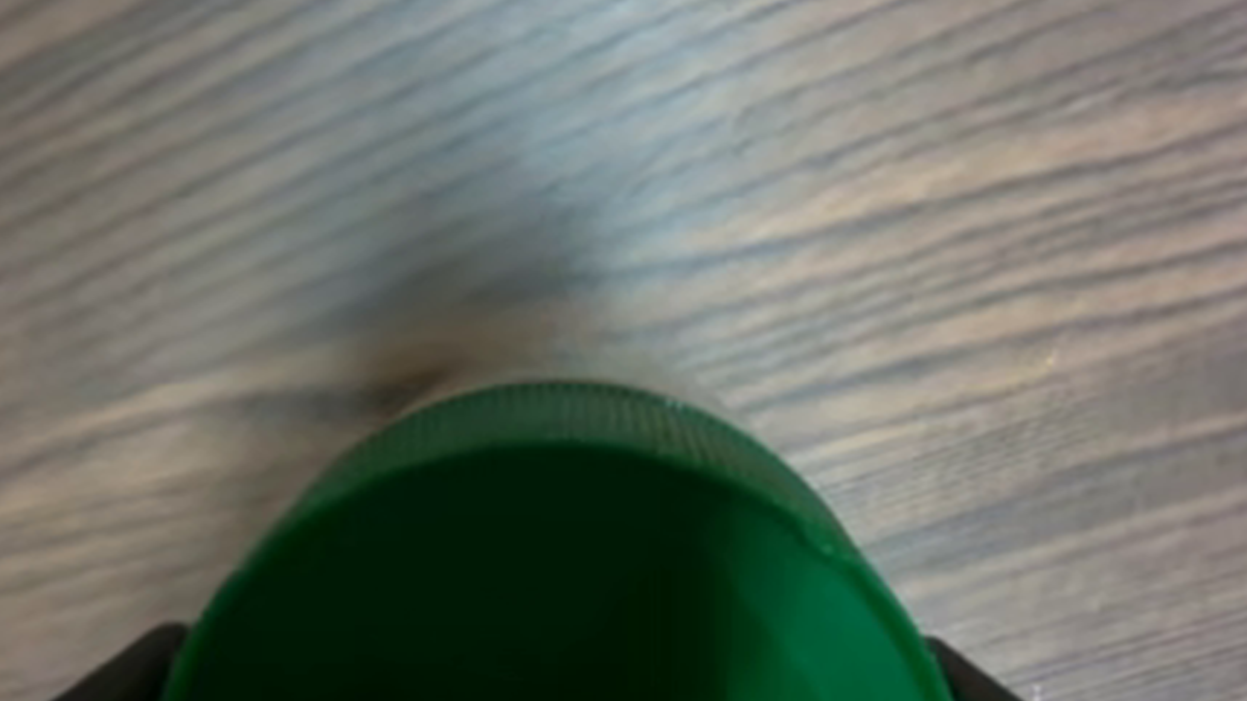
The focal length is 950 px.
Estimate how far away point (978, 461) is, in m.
0.196
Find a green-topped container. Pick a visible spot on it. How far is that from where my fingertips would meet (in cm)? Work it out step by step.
Where the fingertips would meet: at (535, 686), depth ≈ 9.5 cm
Green-topped container: at (556, 655), depth ≈ 7.2 cm
Ahead = object depth - fingertip depth = 7.2 - 9.5 = -2.3 cm
Right of the fingertips ≈ 0.2 cm
Down from the fingertips ≈ -1.1 cm
Distance = sqrt(ahead^2 + right^2 + down^2) = sqrt((-2.3)^2 + 0.2^2 + (-1.1)^2) = 2.6 cm
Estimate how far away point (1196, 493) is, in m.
0.198
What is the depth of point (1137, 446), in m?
0.197
